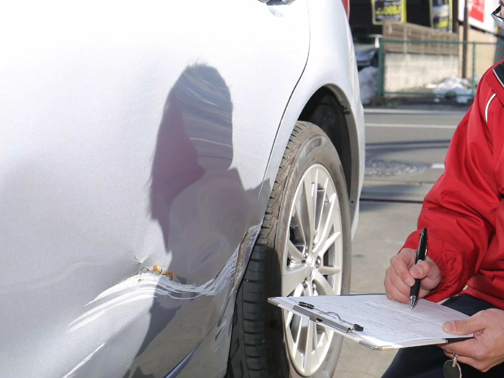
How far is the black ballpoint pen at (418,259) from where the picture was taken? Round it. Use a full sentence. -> Relative to the camera, the black ballpoint pen at (418,259) sits at a depth of 1.5 m.
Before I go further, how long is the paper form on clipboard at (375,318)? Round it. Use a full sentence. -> The overall length of the paper form on clipboard at (375,318) works out to 0.3 m.
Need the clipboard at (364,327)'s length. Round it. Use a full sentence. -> The object referred to as the clipboard at (364,327) is roughly 0.3 m long.
